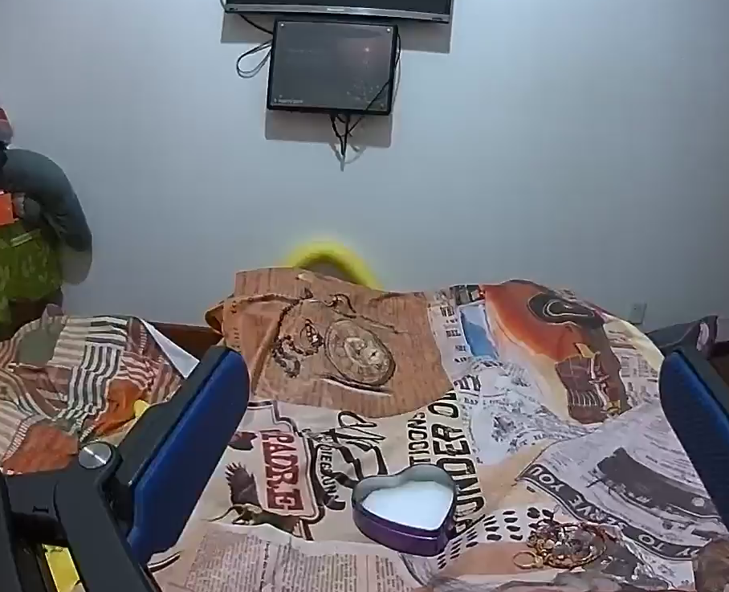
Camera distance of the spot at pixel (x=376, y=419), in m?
0.72 meters
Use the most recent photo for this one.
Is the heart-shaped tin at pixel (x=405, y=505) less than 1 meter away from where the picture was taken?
yes
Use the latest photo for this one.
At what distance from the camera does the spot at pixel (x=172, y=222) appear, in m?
1.64 meters
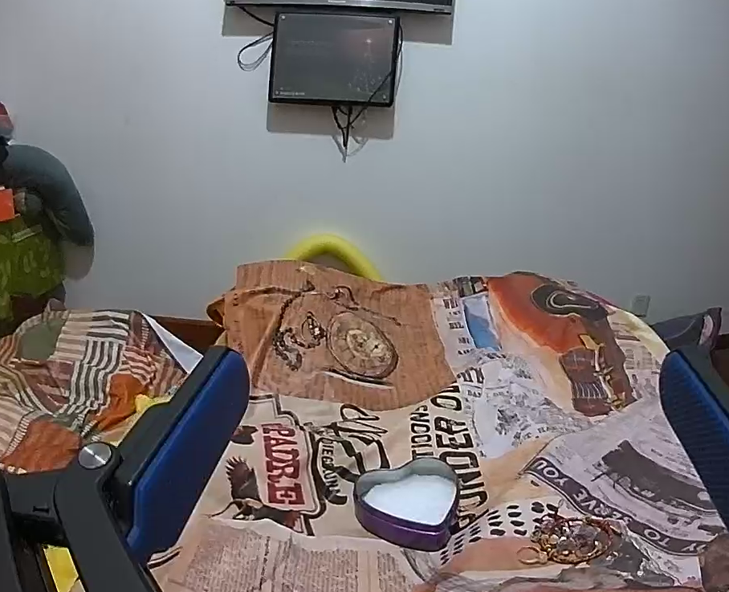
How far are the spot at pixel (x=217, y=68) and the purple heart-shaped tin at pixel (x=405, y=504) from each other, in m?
1.48 meters
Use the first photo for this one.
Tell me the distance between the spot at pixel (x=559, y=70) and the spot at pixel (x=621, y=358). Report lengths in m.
1.15 meters
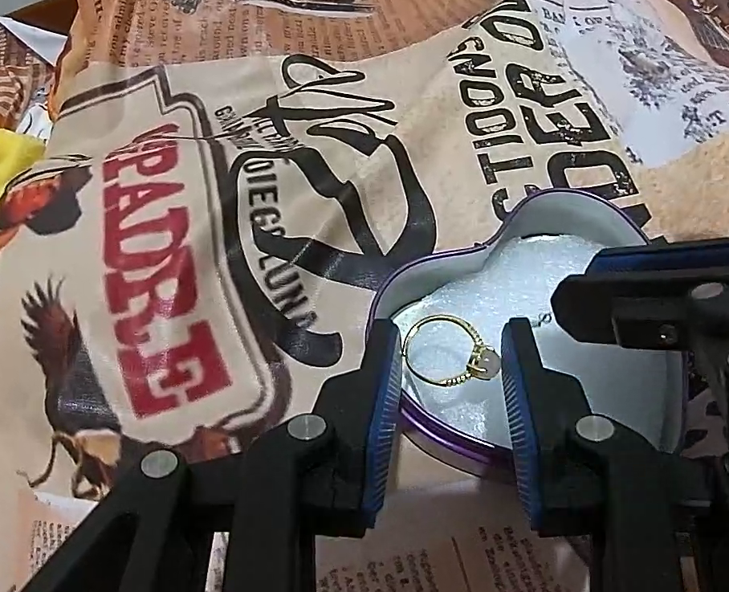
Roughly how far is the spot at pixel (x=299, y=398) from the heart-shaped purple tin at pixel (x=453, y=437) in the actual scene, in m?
0.06 meters
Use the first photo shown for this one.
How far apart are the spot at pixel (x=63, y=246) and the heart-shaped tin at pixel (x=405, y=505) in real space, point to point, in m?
1.75 meters
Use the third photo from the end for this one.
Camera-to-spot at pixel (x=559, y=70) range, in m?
1.48 meters
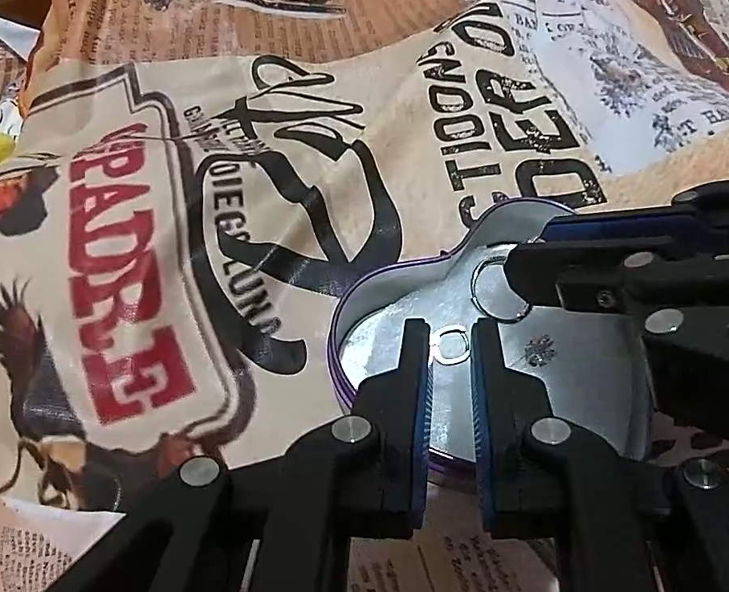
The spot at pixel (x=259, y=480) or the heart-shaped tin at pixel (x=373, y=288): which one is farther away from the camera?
the heart-shaped tin at pixel (x=373, y=288)
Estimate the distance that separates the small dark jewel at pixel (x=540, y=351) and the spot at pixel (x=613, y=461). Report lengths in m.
0.08 meters
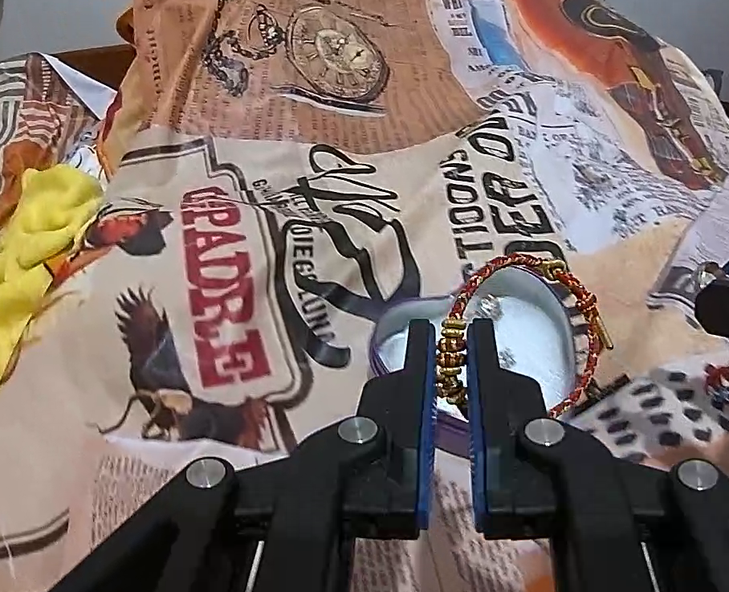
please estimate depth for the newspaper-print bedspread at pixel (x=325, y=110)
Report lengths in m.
0.47 meters
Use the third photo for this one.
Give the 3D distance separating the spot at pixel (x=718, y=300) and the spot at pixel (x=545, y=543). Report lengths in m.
0.10 meters
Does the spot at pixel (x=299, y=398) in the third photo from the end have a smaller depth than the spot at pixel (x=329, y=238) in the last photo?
yes
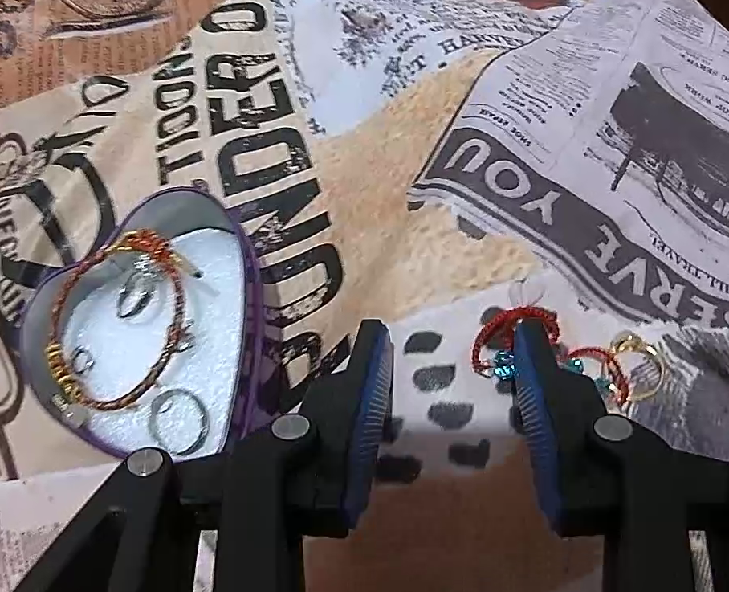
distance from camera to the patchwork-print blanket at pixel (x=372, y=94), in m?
0.22 meters
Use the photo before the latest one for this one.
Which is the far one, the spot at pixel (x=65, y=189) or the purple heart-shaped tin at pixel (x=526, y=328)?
the spot at pixel (x=65, y=189)
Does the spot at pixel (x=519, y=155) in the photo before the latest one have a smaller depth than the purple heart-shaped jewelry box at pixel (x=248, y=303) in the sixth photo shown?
no
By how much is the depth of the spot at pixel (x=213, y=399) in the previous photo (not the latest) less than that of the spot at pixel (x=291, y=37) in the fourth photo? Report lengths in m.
0.12 meters
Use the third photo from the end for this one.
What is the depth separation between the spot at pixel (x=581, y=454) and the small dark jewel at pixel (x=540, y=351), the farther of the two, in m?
0.08 meters
